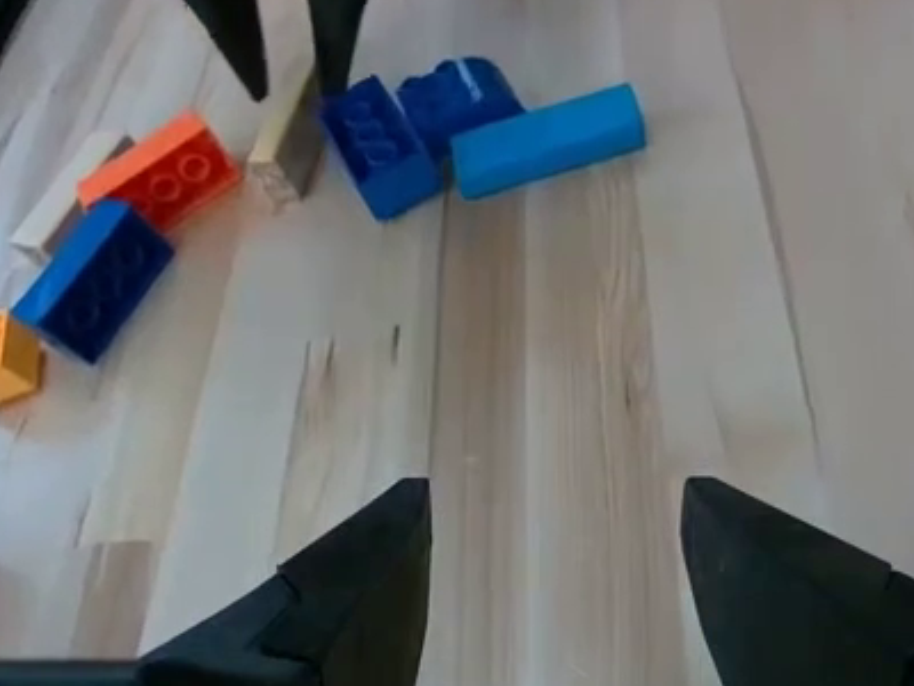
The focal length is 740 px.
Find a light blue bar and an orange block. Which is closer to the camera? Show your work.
Light blue bar: pixel (567, 136), depth ≈ 28.7 cm
Orange block: pixel (172, 172), depth ≈ 33.5 cm
Compare the depths: 28.7 < 33.5
Closer: light blue bar
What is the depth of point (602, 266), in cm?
27.0
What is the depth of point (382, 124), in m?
0.317
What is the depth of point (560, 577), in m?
0.217
